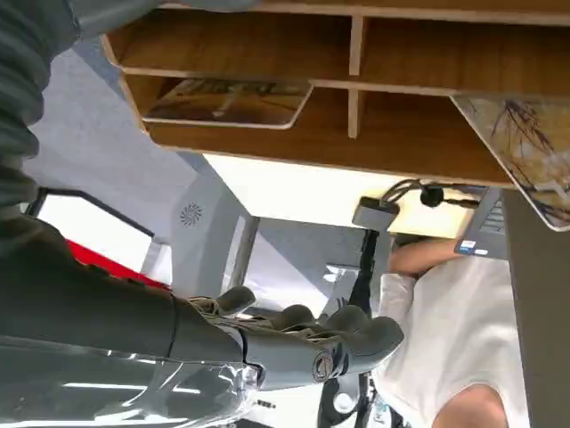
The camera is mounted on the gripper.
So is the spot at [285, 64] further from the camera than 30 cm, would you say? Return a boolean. False
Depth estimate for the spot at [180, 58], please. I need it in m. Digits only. 0.166
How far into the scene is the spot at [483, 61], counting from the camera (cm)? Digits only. 13.9
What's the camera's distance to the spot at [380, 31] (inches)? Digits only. 6.1
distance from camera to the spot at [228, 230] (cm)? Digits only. 158.4
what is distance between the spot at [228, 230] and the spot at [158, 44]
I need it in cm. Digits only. 143.0
